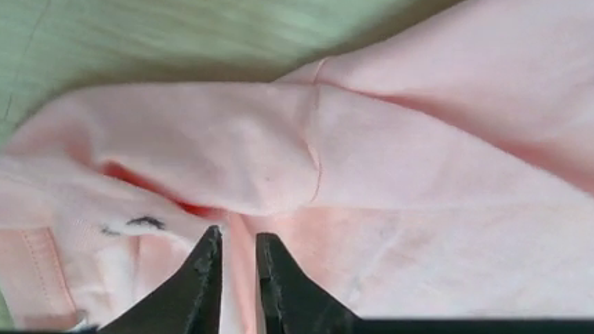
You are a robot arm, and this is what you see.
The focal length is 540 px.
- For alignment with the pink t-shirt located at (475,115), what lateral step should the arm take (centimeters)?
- Right by 9.3 cm.
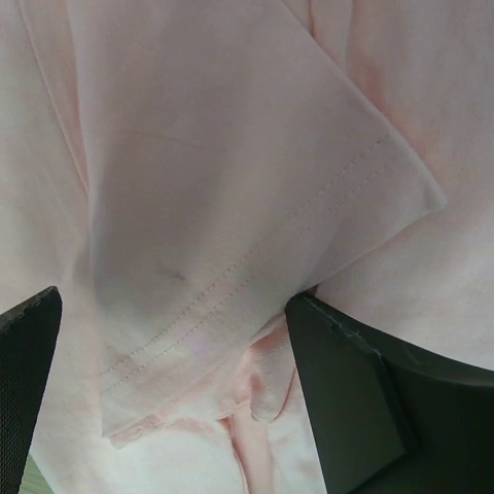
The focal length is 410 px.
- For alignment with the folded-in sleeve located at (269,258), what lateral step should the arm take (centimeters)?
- Right by 3.0 cm.
